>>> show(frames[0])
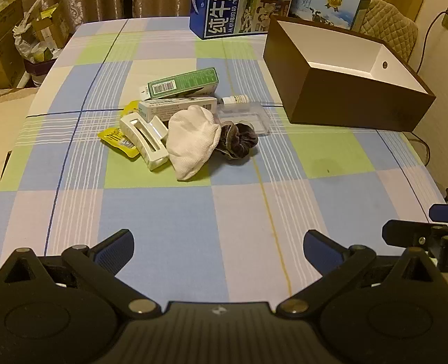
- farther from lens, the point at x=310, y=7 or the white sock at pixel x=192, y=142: point at x=310, y=7
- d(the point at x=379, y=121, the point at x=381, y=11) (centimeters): 60.0
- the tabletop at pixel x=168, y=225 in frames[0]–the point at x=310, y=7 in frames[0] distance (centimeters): 73.2
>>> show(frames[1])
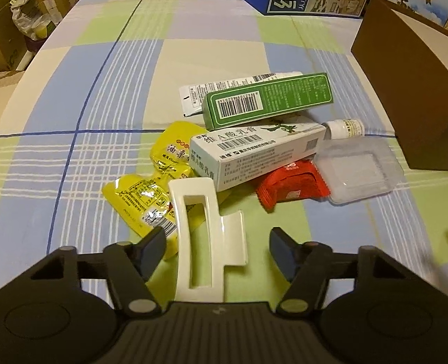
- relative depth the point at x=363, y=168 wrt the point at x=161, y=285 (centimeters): 7.5
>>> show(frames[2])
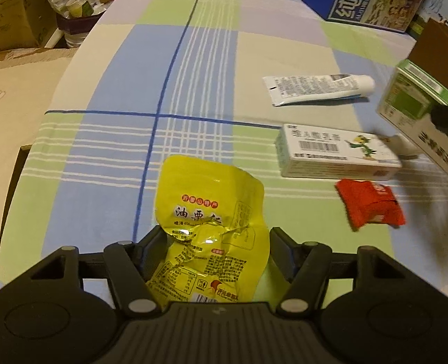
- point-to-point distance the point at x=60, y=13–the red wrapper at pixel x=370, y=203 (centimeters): 109.1
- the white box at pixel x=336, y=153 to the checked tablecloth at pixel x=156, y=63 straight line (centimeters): 22.0
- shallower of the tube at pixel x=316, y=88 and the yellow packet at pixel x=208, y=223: yellow packet
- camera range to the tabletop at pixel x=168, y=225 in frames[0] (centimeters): 31.3
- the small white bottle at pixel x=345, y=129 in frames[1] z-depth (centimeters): 24.9
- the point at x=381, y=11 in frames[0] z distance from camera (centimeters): 67.5
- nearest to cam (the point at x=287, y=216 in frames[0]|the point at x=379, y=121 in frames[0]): point at x=287, y=216 in frames[0]
